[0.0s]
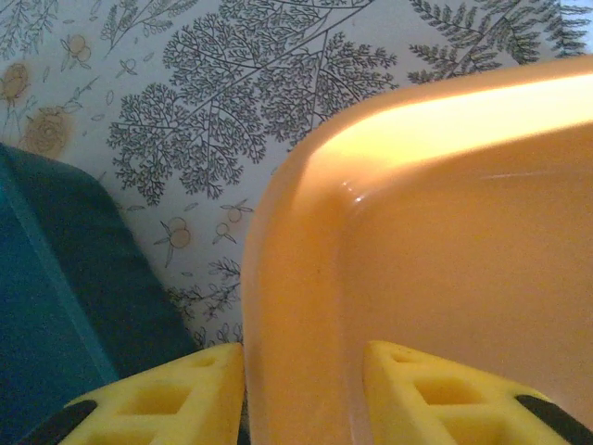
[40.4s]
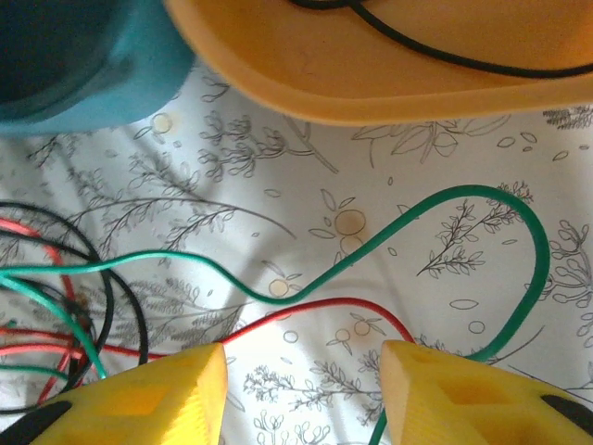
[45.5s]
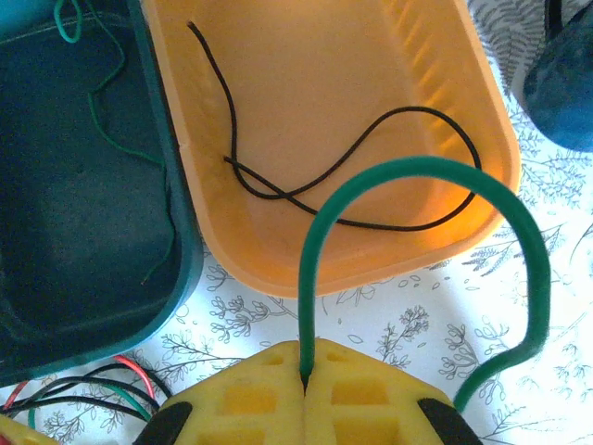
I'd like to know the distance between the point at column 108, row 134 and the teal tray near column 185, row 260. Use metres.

0.133 m

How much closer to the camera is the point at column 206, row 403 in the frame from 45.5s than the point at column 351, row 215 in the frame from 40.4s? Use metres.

0.090 m

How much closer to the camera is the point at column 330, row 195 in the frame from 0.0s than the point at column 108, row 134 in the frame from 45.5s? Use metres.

0.117 m

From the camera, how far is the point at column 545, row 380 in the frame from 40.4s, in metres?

0.149 m

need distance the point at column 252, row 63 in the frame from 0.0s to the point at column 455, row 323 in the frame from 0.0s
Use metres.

0.138 m

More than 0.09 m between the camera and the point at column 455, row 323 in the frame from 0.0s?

Yes

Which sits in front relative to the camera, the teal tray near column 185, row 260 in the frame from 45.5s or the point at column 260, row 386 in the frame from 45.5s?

The point at column 260, row 386 in the frame from 45.5s

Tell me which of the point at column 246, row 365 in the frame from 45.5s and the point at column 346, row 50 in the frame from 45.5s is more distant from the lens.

The point at column 346, row 50 in the frame from 45.5s

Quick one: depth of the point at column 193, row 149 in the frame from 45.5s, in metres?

0.183 m

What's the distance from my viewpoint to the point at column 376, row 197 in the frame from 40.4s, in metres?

0.151 m

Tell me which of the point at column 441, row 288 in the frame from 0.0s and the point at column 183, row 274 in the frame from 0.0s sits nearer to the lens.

The point at column 441, row 288 in the frame from 0.0s

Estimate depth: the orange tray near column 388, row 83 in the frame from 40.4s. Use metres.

0.142 m

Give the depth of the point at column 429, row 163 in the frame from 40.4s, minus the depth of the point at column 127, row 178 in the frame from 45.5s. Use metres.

-0.096 m

